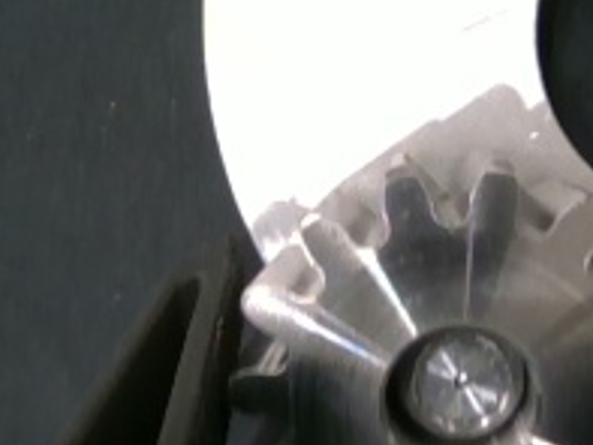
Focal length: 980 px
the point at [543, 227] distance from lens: 103 mm
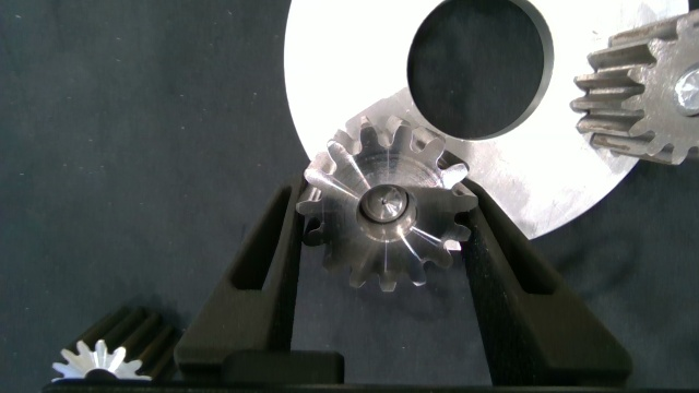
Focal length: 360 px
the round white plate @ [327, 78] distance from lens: 126 mm
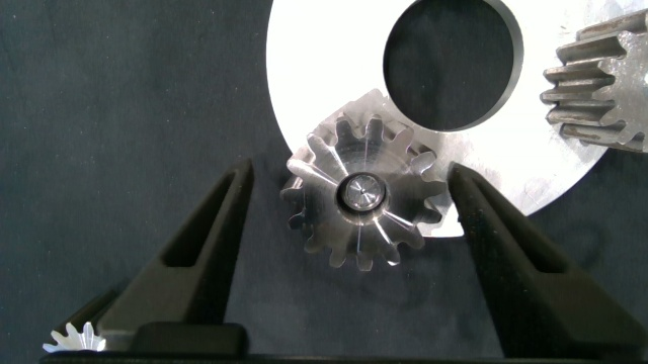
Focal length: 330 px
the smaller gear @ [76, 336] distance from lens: 137 mm
